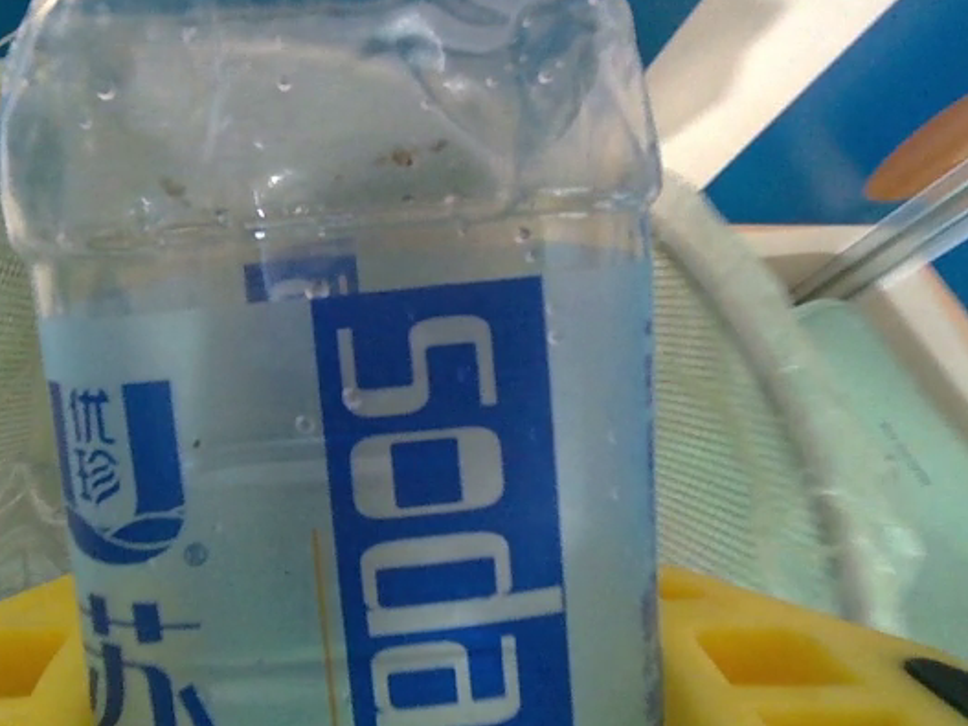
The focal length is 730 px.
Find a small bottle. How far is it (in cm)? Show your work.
Position in the image: (329, 147)
Edge pixels: (41, 322), (649, 320)
Apparent span = √((649 - 41)² + (322 - 320)²) = 608 px
Actual span ≈ 5.3 cm
Distance from the camera = focal length × actual span / apparent span = 730 × 5.3 / 608 = 6.4 cm
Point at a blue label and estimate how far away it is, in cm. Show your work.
Position in the image: (434, 390)
Edge pixels: (334, 538), (557, 517)
Apparent span = √((557 - 334)² + (538 - 517)²) = 224 px
Actual span ≈ 1.7 cm
Distance from the camera = focal length × actual span / apparent span = 730 × 1.7 / 224 = 5.5 cm
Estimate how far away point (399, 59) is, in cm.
6.2
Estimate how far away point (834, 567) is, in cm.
19.0
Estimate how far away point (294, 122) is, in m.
0.060
